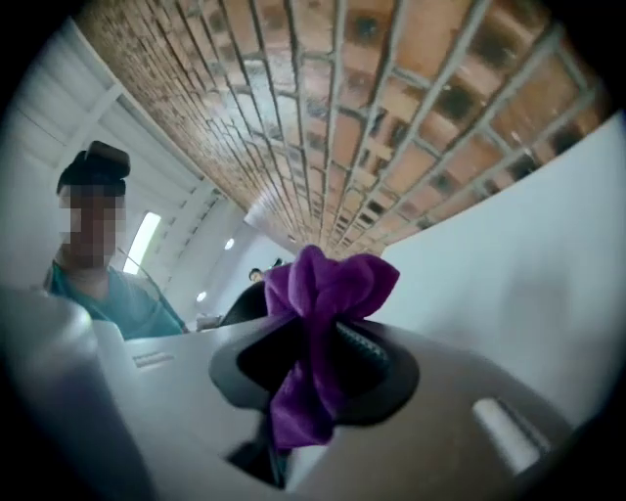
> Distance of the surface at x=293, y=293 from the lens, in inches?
4.1 in
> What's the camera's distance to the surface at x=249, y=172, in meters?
0.614 m
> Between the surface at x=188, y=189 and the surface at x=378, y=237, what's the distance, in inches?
94.5 in
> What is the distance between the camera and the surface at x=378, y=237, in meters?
0.488 m
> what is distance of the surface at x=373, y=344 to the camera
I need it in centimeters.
6.3 cm
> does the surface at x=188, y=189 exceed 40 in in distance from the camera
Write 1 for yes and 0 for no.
1
